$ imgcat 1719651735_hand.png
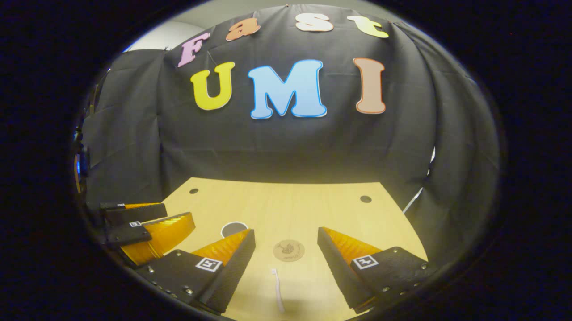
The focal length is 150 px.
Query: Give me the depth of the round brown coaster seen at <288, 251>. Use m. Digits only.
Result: 0.360
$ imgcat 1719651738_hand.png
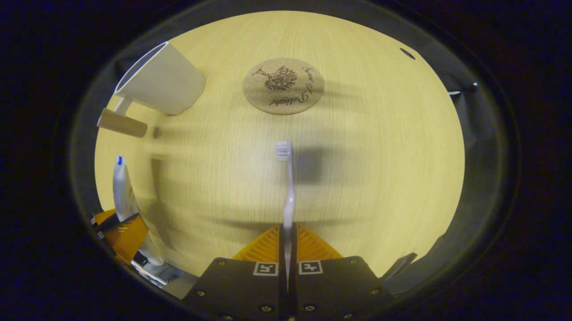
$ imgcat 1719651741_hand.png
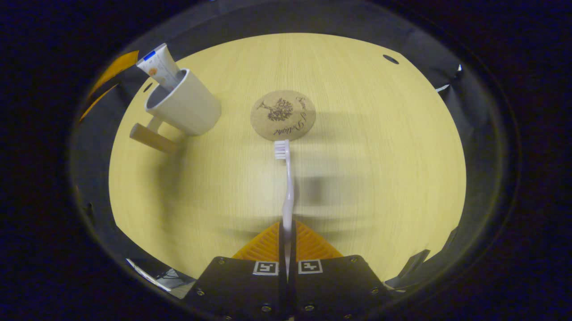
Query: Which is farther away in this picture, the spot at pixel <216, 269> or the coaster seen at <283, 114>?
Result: coaster seen at <283, 114>
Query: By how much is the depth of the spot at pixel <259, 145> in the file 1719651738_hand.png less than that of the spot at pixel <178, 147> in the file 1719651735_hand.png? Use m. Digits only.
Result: 0.648
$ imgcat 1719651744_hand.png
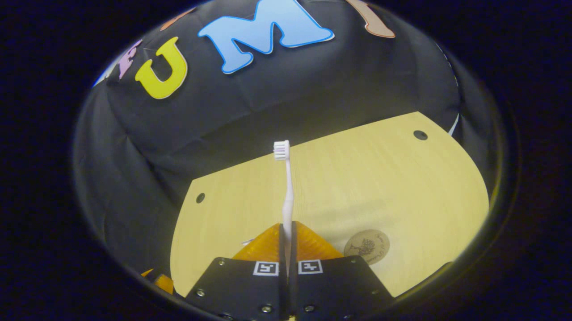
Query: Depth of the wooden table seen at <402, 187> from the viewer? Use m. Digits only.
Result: 0.254
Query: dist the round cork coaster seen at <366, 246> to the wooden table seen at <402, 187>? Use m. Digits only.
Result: 0.172
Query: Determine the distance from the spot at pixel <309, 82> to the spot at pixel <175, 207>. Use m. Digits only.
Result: 1.019
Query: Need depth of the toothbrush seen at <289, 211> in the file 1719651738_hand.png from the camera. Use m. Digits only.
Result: 0.144
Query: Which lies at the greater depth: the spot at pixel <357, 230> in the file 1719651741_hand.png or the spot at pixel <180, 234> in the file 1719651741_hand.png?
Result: spot at pixel <180, 234> in the file 1719651741_hand.png
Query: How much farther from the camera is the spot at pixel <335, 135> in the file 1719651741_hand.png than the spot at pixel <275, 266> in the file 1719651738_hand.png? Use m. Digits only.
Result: 0.116
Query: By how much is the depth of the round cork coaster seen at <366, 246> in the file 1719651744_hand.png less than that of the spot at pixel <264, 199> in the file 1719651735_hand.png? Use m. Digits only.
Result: 0.407
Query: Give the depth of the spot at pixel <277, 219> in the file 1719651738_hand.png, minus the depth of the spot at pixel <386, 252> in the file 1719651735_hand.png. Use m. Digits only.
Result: 0.083
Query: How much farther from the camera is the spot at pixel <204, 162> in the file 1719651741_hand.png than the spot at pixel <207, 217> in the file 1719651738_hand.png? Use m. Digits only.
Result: 0.046
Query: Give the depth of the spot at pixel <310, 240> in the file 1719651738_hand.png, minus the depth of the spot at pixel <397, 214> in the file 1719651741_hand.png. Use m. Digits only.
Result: -0.047
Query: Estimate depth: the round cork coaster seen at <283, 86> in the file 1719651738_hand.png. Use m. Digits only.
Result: 0.144
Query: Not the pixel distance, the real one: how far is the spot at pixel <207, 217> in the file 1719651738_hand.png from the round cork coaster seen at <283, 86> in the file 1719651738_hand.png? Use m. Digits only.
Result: 0.198
